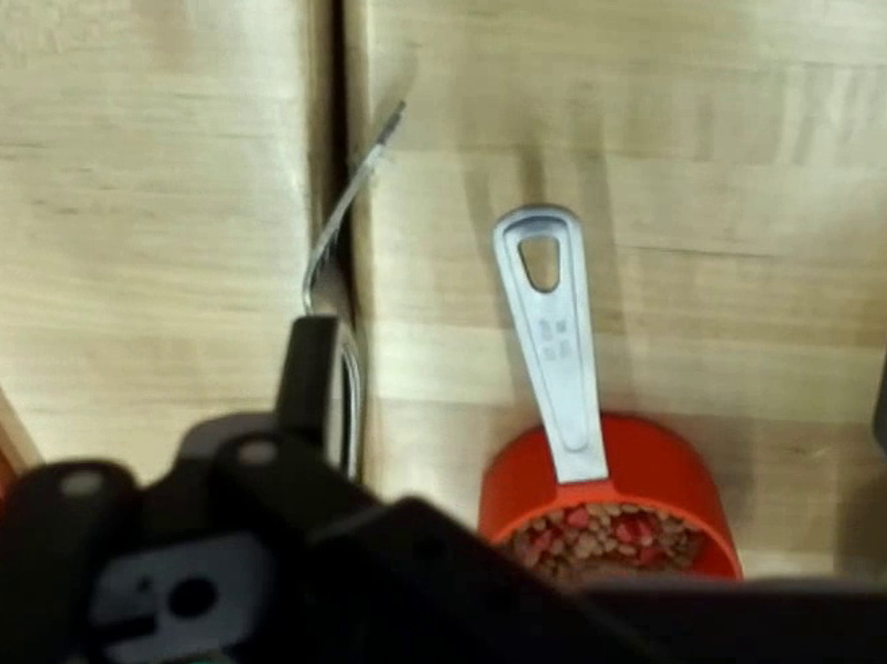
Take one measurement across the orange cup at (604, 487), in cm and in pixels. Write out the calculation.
True size ≈ 6.5 cm
Opposite edges: (487, 469), (721, 505)
Size in the image = √((721 − 487)² + (505 − 469)²) = 237 px
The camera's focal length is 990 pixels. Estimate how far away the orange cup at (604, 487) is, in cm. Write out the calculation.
Distance = focal length × true size / size in the image = 990 × 6.5 / 237 = 27.2 cm
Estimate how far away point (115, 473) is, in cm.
10.9
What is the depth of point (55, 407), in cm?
29.3
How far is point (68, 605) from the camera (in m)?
0.089
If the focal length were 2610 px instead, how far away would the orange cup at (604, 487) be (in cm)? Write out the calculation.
Distance = focal length × true size / size in the image = 2610 × 6.5 / 237 = 71.6 cm
